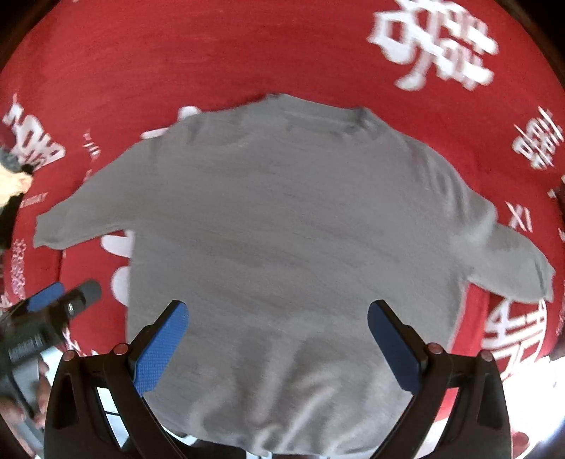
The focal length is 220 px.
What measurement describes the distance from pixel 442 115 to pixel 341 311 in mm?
300

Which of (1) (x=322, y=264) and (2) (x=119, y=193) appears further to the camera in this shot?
(2) (x=119, y=193)

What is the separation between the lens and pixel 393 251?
193 mm

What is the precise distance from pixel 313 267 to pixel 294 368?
0.10m

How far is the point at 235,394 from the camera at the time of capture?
0.590 ft

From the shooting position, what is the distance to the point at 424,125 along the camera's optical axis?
0.23 m

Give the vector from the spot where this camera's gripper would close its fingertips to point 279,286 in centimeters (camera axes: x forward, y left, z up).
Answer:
(6.2, 0.0, -0.6)

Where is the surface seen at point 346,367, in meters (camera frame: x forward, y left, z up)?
(0.182, -0.069, -0.127)

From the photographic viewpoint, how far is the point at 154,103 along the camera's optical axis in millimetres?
234

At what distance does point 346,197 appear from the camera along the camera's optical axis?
0.688 feet

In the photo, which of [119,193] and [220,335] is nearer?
[220,335]

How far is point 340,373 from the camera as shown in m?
0.18

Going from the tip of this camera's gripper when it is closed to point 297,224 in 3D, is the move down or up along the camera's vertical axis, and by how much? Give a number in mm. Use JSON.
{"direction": "up", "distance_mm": 51}

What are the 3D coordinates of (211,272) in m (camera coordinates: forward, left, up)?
(0.200, 0.064, -0.031)

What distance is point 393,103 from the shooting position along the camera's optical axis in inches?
8.44

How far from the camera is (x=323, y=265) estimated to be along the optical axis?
0.19 m

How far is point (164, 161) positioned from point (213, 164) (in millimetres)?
76

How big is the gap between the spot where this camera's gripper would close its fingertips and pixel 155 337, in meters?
0.08

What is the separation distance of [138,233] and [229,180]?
129mm

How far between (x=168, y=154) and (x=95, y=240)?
0.17 m

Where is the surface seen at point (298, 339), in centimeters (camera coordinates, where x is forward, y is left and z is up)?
(18.8, -2.0, -9.4)

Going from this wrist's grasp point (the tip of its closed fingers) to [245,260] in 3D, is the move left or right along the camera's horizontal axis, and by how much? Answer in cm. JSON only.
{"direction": "left", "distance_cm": 3.0}

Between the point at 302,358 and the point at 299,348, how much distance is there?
11 mm

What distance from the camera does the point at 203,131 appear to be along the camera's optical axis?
0.24m
